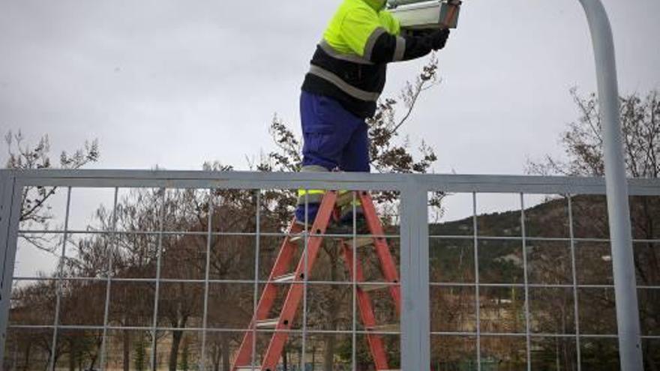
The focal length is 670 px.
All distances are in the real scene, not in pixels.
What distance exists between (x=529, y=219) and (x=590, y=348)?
1.98 ft

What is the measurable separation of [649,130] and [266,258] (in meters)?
7.07

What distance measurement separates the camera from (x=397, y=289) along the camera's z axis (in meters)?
3.09

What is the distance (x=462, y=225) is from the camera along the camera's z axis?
9.29 feet

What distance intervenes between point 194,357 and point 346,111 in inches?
57.9

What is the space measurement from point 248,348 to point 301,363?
0.43 meters

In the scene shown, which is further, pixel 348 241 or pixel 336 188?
pixel 348 241

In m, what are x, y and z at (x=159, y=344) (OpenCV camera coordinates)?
(-0.68, 0.63, 2.66)

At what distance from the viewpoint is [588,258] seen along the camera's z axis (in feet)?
9.79

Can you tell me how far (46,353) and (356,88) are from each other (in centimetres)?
192

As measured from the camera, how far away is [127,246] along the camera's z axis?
2.77 m

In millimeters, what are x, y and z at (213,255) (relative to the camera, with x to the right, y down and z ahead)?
(-507, 307, 2928)

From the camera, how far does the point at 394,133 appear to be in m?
7.63

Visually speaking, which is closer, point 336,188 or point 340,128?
point 336,188

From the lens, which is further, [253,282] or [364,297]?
[364,297]

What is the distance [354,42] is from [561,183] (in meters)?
1.23

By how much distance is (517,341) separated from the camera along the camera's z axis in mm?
2818

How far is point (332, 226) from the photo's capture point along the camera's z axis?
325 centimetres

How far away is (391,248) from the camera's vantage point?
407 cm

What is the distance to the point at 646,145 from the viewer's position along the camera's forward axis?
8.48m

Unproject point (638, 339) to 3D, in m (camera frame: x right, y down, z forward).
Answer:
(0.94, 0.47, 2.06)
